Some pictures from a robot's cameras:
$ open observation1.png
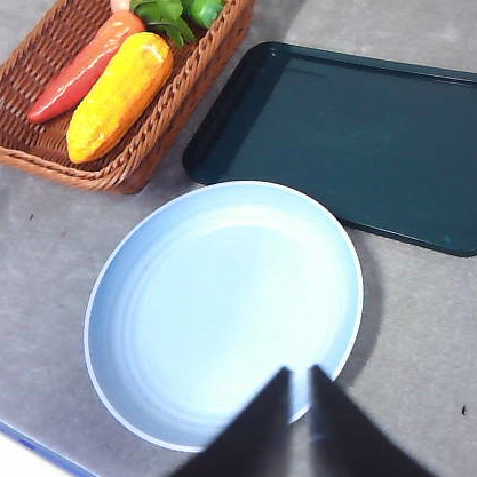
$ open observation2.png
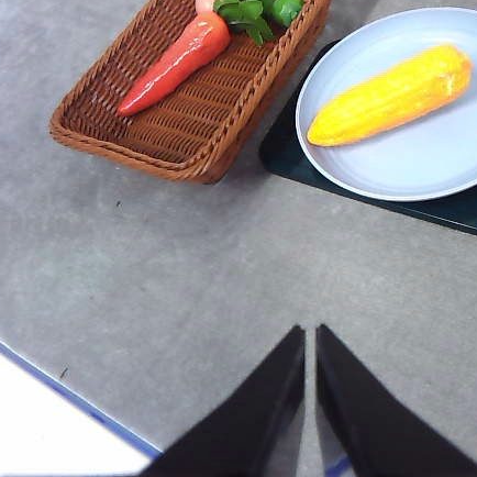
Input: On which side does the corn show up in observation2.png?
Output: Right.
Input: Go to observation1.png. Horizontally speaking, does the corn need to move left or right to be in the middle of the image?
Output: Right.
